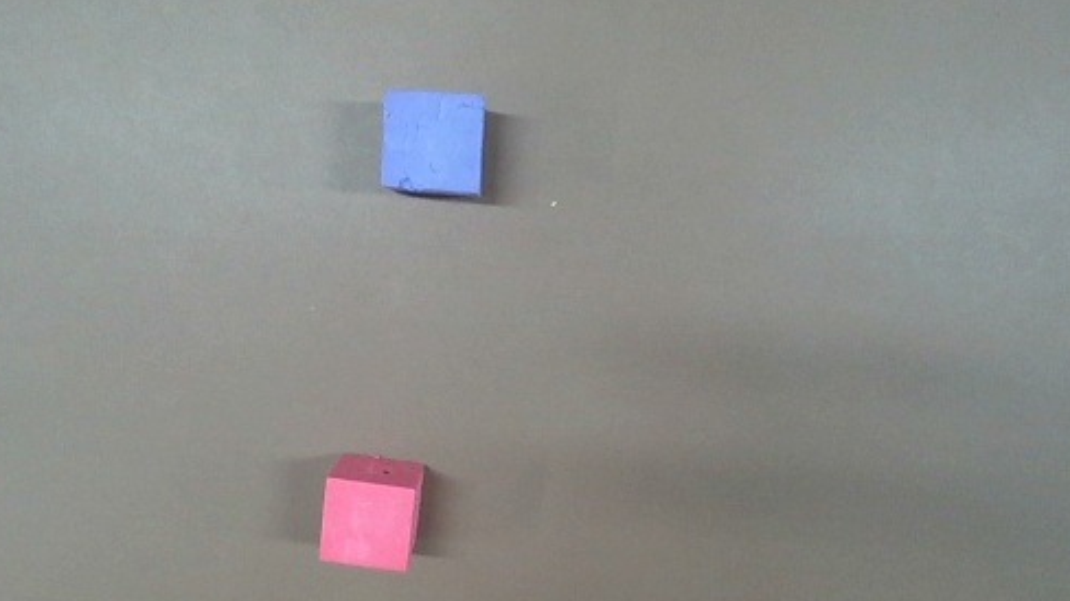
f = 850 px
Q1. Quick check: width of the small matte red-pink foam cube located at column 373, row 492?
A1. 6.3 cm

Q2. What's the camera's distance to the small matte red-pink foam cube located at column 373, row 492?
A2. 56.3 cm

Q3. What's the distance to the small matte purple-blue foam cube located at column 433, row 130 from the camera position?
A3. 51.8 cm

Q4. Wider than 10 cm? I mean the small matte purple-blue foam cube located at column 433, row 130. (Y/N)
A4. N

